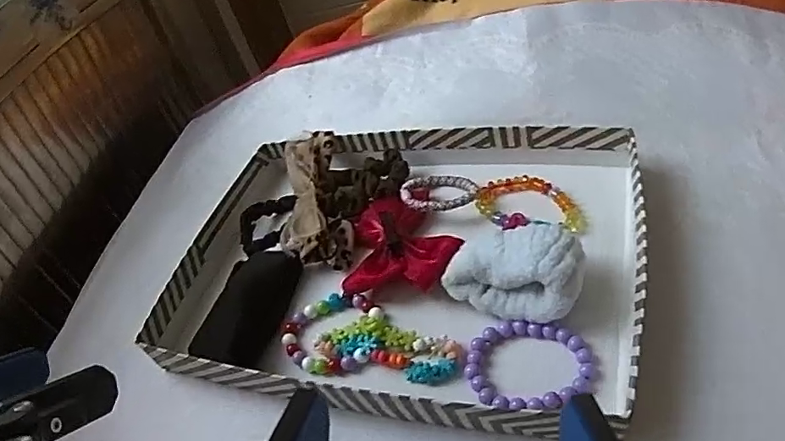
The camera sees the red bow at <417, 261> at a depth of 0.326 m.
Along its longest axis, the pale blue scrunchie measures 0.080 m.
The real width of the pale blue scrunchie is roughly 0.054 m.
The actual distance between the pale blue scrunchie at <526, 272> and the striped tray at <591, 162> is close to 0.148 m.
